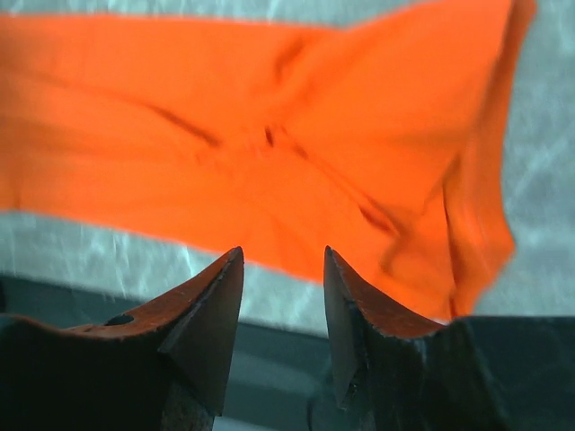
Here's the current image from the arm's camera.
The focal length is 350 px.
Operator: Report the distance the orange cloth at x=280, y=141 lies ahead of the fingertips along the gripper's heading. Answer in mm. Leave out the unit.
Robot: 148
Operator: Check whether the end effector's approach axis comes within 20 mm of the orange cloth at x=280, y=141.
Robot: no
